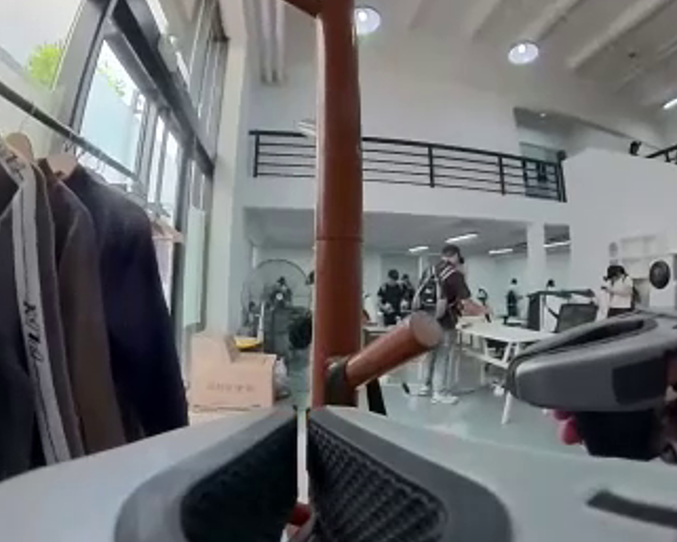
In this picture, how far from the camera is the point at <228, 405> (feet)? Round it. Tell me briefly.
The point at <228, 405> appears at a camera distance of 8ft.
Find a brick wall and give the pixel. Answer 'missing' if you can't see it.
missing
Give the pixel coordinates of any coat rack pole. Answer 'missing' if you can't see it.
<340, 140>
